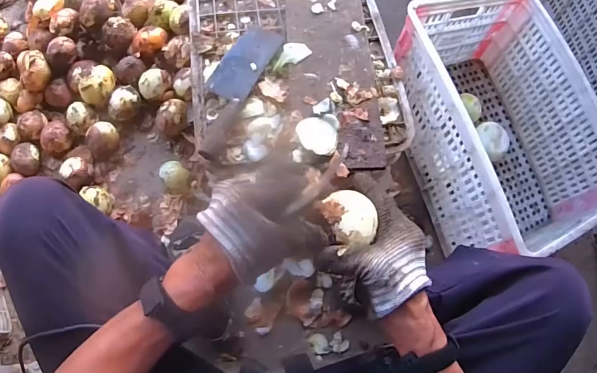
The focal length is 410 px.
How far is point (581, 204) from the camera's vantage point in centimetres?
78.3

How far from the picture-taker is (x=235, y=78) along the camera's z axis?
0.622 meters

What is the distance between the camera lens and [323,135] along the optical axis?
1.919 ft

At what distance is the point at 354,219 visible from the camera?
391 mm

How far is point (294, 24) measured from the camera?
65.5cm

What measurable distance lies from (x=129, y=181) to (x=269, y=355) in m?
0.478

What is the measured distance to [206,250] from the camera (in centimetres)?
34.3

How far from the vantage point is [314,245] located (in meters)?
0.372

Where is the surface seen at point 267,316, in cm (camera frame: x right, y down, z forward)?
(-5.8, 25.7, 77.2)

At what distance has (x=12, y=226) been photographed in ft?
1.101

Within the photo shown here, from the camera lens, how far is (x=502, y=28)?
33.12 inches

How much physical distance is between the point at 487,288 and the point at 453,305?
51 mm

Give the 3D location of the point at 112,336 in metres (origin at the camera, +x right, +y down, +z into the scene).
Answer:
(-0.163, 0.139, 0.322)

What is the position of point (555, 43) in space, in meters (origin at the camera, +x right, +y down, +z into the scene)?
(0.565, -0.289, 0.717)
